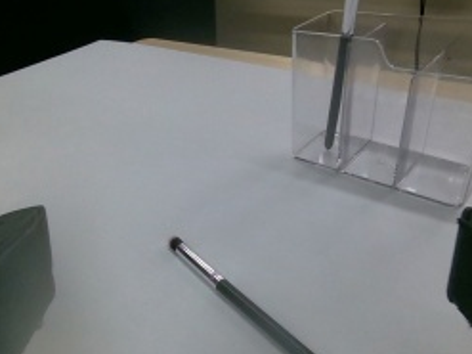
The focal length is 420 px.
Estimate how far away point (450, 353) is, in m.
0.185
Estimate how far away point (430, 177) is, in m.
0.265
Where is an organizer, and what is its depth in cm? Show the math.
Pixel: (404, 131)
Endpoints: (398, 187), (412, 15)
Apparent size = sqrt((412 - 398)^2 + (187 - 15)^2) = 173 px
Actual size ≈ 11.7 cm
Depth = focal length * actual size / apparent size = 420 * 11.7 / 173 = 28.4 cm
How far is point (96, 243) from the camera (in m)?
0.272
